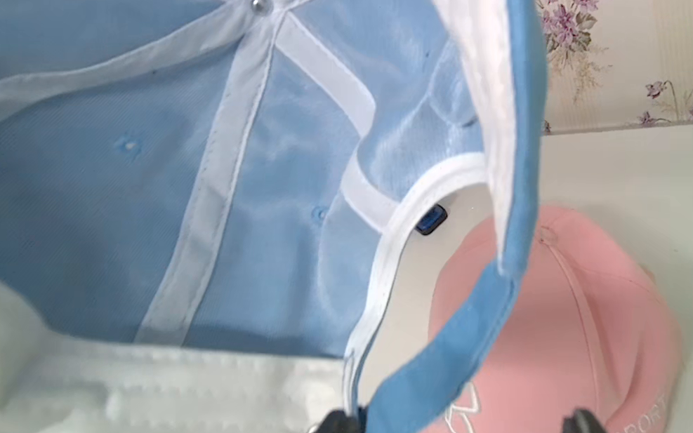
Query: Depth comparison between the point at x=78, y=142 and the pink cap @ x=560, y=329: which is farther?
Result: the pink cap @ x=560, y=329
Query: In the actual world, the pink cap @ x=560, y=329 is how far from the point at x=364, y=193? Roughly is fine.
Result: 17 cm
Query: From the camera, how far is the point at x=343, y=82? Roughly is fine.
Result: 17 cm
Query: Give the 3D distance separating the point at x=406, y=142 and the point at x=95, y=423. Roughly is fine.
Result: 12 cm
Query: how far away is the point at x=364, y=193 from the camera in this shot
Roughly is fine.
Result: 17 cm
